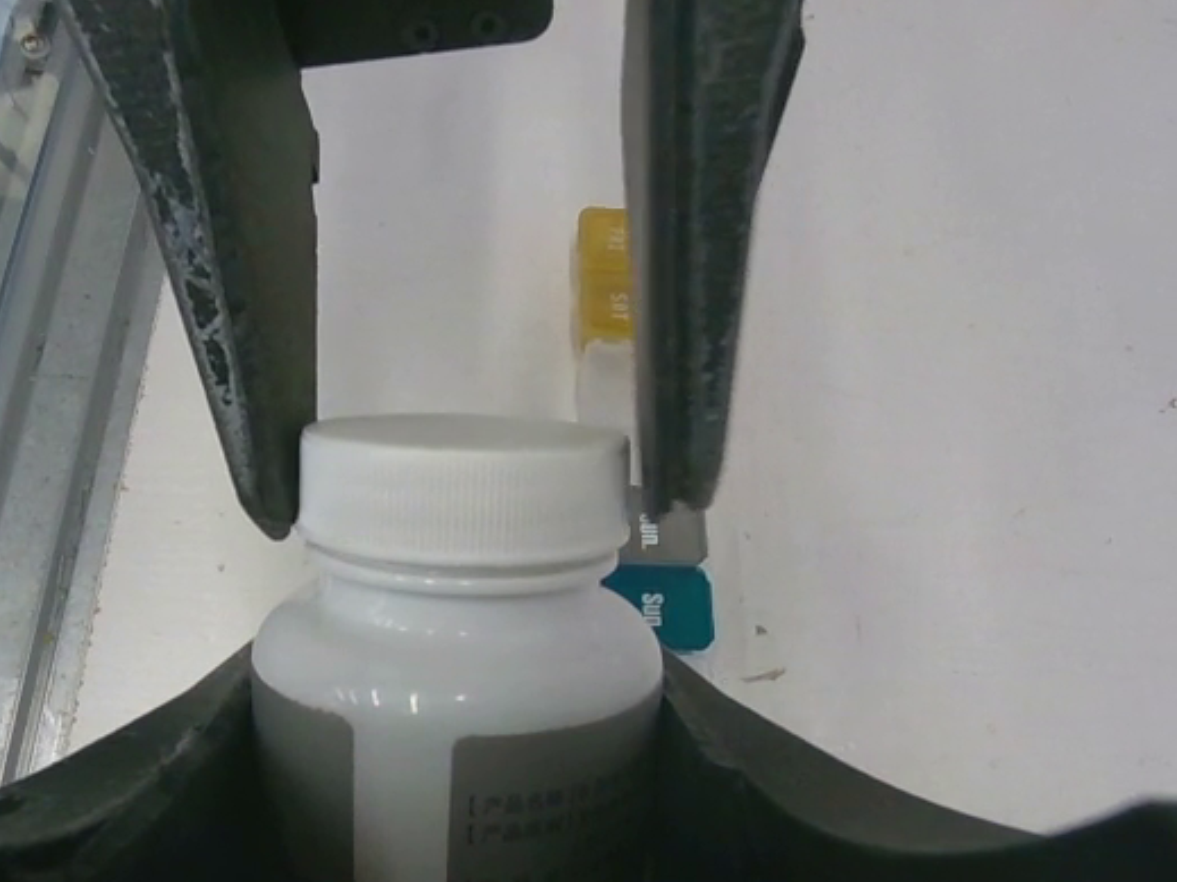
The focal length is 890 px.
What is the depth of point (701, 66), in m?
0.081
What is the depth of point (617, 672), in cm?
10.1
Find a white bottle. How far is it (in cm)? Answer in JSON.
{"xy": [456, 692], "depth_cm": 9.2}
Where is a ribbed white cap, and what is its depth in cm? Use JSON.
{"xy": [438, 490], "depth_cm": 9.2}
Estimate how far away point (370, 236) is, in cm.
35.7
